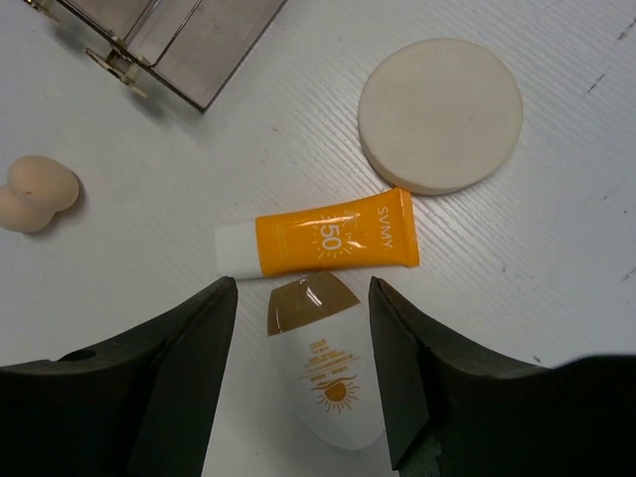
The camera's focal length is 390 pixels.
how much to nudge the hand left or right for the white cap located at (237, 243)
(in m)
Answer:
0.041 metres to the left
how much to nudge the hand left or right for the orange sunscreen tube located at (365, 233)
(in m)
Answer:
0.032 metres to the right
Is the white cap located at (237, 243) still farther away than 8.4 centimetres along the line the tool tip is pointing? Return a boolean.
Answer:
false
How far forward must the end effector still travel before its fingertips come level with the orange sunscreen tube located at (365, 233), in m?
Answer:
around 0.060 metres
